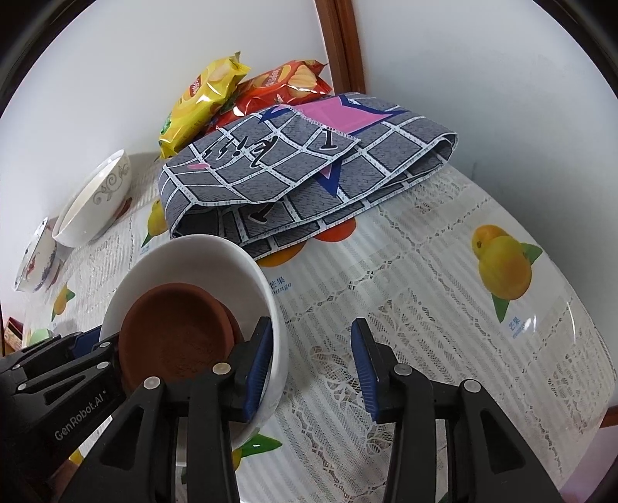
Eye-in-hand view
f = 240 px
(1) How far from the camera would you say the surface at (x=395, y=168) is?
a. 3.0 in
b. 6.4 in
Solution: b.
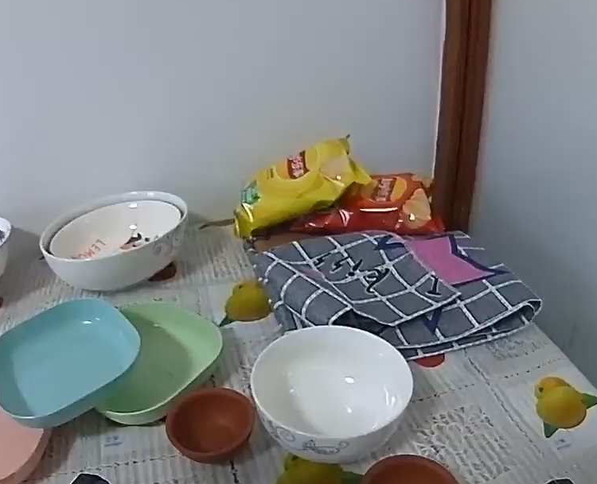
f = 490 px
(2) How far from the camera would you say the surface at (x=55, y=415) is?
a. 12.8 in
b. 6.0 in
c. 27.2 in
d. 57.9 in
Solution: a.
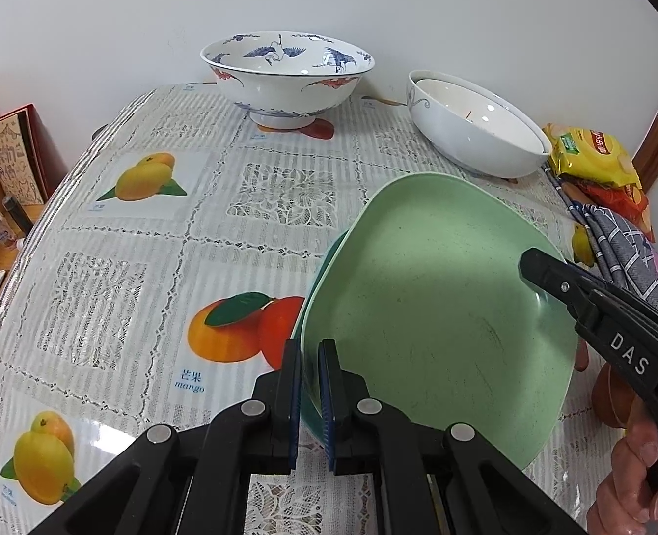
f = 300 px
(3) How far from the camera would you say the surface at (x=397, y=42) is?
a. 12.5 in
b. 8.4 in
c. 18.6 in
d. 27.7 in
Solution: a.
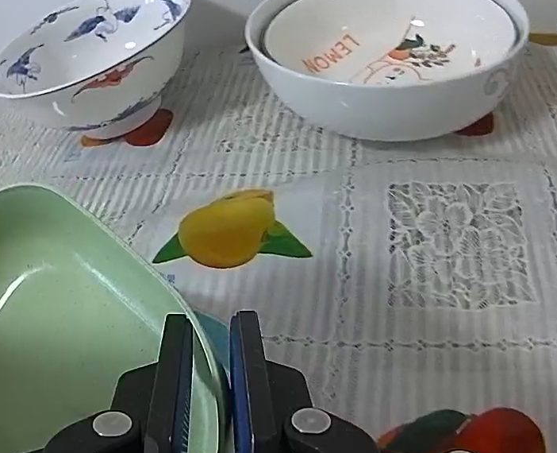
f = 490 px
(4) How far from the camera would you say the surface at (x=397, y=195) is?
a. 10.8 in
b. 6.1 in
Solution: a.
